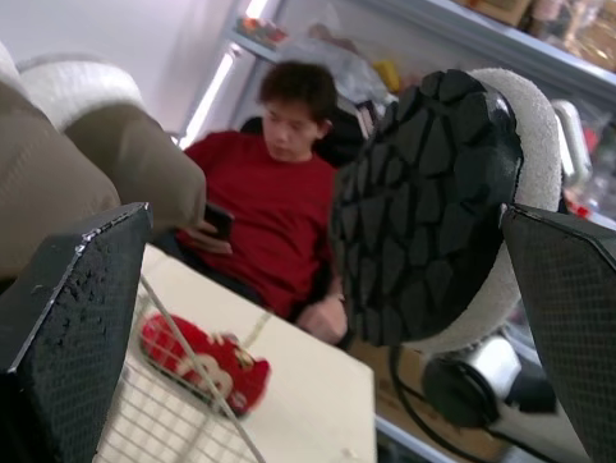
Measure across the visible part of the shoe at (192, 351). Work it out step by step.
Actual size: about 15.6 cm
Opposite edges: (143, 323), (264, 392)
Size in pixels = sqrt((264 - 143)^2 + (392 - 323)^2) = 139 px
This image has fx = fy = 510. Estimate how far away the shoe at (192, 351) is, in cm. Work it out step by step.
Depth = focal length * actual size / size in pixels = 510 * 15.6 / 139 = 57.2 cm
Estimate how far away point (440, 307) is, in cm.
11.6
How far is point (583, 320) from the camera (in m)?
0.076
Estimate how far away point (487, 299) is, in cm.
11.3
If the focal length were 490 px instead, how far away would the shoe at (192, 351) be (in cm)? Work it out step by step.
Depth = focal length * actual size / size in pixels = 490 * 15.6 / 139 = 55.0 cm
